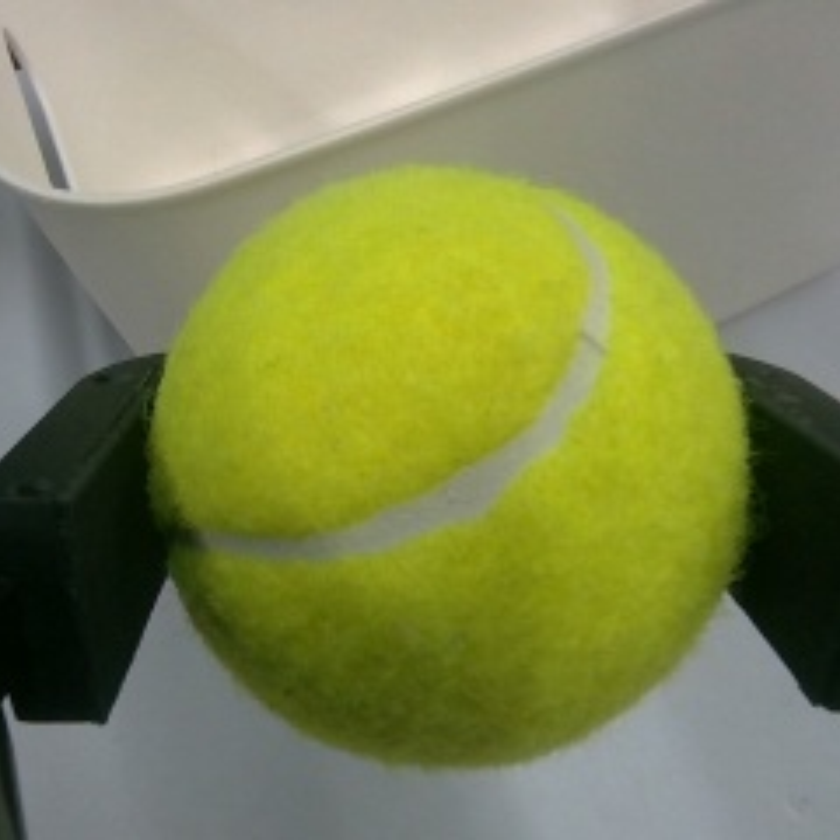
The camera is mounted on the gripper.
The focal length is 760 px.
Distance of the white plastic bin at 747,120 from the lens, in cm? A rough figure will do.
16 cm
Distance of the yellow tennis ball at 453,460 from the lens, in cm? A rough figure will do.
7 cm
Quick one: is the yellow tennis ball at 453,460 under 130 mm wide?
yes
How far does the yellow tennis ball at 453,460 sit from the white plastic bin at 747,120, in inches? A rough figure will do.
5 in
